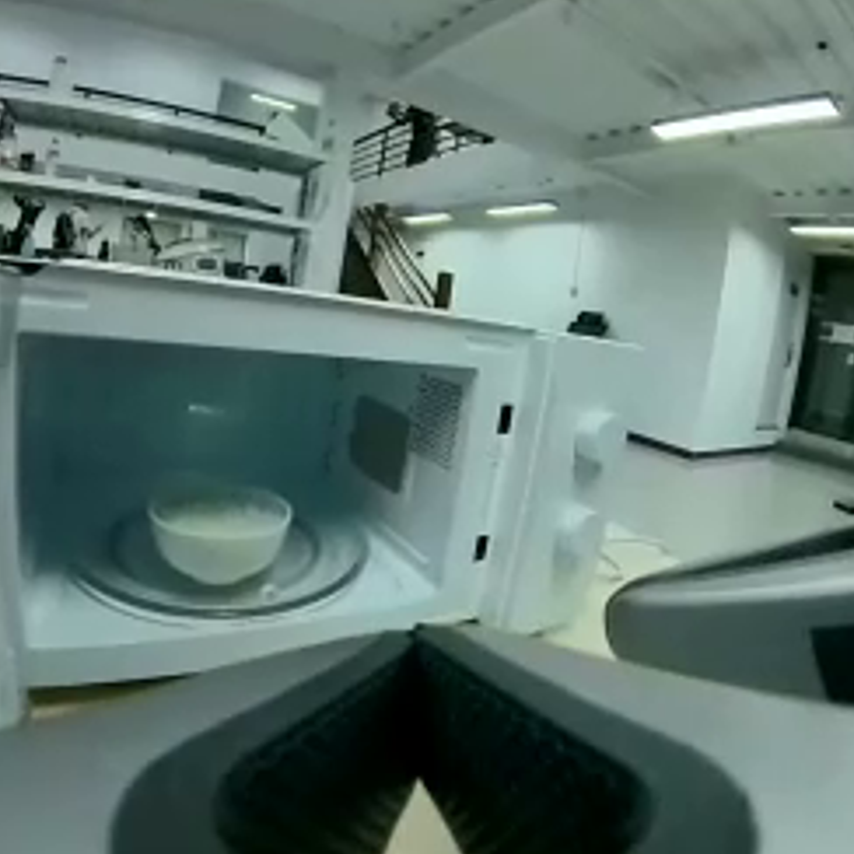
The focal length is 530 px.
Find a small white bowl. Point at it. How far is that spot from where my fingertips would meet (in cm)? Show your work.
Where the fingertips would meet: pixel (445, 612), depth ≈ 11.0 cm
Small white bowl: pixel (215, 533), depth ≈ 33.2 cm
Ahead = object depth - fingertip depth = 33.2 - 11.0 = 22.2 cm
Right of the fingertips ≈ -13.7 cm
Down from the fingertips ≈ 5.6 cm
Distance = sqrt(ahead^2 + right^2 + down^2) = sqrt(22.2^2 + (-13.7)^2 + 5.6^2) = 26.7 cm
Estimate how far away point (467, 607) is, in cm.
41.2
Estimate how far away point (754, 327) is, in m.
4.962
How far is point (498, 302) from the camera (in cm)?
590.9
